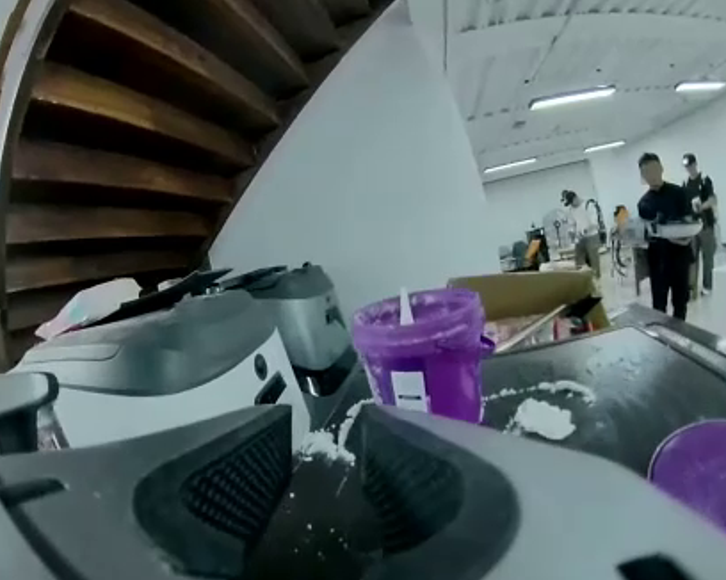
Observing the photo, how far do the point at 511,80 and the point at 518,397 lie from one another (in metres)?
3.357

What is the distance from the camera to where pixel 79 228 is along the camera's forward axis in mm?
751

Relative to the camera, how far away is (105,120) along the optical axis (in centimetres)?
55.8

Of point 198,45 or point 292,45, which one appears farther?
point 292,45

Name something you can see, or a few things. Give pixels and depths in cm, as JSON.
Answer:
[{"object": "tub", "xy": [422, 351], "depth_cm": 27.1}]

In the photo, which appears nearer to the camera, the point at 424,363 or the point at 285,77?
the point at 424,363

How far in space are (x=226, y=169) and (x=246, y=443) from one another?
1.653 metres

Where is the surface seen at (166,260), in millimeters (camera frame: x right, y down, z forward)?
(-1246, -176, 1432)

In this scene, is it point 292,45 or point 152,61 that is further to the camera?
point 292,45

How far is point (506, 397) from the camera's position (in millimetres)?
358

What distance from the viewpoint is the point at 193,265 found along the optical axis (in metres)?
1.628

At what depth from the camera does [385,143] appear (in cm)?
130.3

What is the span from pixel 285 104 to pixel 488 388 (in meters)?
1.616

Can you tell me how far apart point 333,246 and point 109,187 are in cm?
112.2

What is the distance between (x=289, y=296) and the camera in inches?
39.09

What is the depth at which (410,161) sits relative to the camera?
1.311m

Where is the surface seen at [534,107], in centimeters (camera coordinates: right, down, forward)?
(195.3, -194.1, 238.1)

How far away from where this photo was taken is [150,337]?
1.068ft
